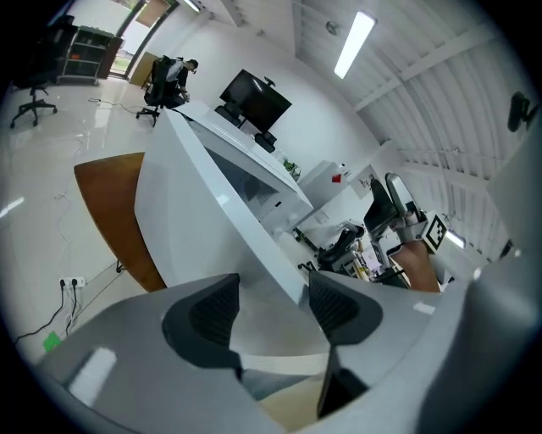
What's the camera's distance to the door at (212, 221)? 9.5 centimetres
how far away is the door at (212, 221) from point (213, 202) 1.5 centimetres
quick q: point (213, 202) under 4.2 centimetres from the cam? no
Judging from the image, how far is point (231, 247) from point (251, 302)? 4.8 centimetres
